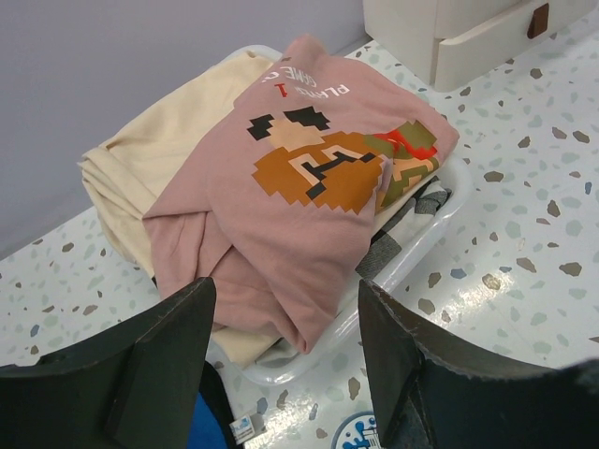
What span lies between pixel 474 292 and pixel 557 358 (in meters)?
0.090

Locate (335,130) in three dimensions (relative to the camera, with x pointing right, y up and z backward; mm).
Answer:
(26, 83, -310)

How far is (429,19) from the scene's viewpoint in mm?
427

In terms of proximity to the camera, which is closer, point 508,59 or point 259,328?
point 259,328

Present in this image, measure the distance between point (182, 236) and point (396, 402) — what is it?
0.826 ft

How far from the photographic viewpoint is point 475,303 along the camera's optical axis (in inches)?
14.53

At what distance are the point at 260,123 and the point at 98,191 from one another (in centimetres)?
19.8

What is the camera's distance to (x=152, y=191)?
1.138 ft

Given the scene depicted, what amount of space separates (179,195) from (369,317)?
0.238 meters

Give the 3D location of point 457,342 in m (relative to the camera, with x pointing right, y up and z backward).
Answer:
(0.035, -0.027, -0.084)

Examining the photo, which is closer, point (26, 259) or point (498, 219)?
point (498, 219)

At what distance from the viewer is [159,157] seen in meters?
0.380

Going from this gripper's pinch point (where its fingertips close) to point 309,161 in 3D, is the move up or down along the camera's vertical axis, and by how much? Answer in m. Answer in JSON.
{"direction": "up", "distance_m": 0.073}

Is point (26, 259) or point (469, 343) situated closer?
point (469, 343)

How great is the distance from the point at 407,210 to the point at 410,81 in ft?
0.975

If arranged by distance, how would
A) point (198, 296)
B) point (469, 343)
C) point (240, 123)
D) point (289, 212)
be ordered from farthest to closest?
point (240, 123), point (289, 212), point (198, 296), point (469, 343)

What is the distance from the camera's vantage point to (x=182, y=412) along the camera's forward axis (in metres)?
0.109

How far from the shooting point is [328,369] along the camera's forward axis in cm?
37.2

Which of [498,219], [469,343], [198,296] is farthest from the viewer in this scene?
[498,219]

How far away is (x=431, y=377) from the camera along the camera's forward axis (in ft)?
0.218

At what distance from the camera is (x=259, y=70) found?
42.2cm

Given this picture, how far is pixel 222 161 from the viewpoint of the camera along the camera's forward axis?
0.860 feet

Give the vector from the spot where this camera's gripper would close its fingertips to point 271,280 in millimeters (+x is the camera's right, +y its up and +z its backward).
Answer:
(-15, -12, -104)

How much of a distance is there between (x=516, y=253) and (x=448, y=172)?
13.4 cm

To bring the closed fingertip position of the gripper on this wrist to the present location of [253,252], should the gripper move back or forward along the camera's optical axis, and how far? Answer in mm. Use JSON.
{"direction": "forward", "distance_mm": 100}

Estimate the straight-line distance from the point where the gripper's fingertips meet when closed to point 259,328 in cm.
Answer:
12.9

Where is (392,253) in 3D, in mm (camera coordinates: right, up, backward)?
(70, -21, -294)
